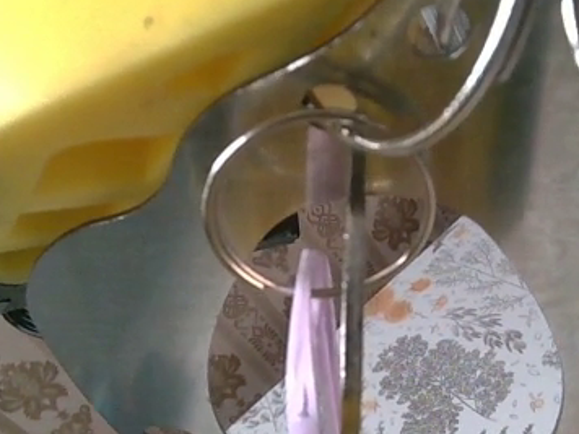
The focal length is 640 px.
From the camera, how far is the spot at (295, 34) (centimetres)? 4.4
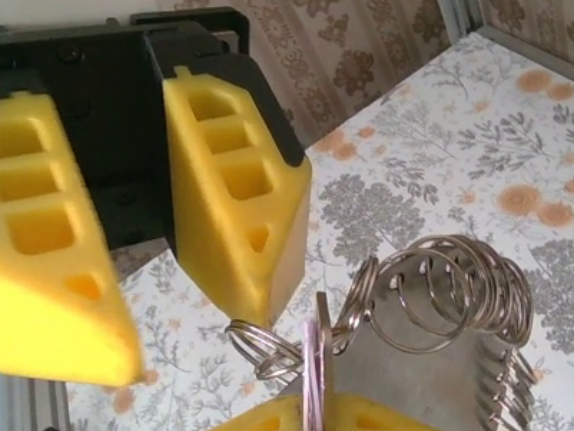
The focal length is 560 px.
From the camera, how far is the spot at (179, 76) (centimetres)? 13.6
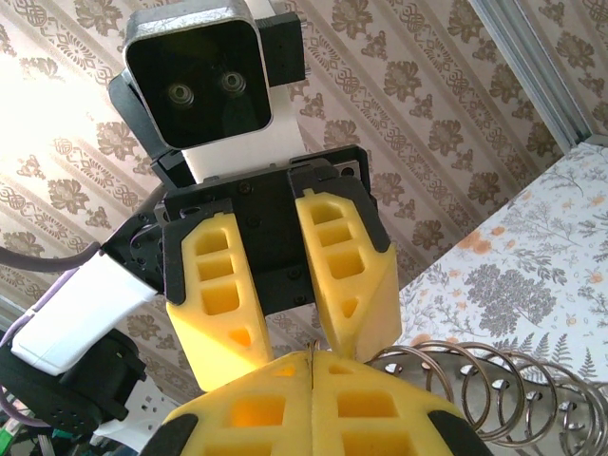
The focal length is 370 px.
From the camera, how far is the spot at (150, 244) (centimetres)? 24.9
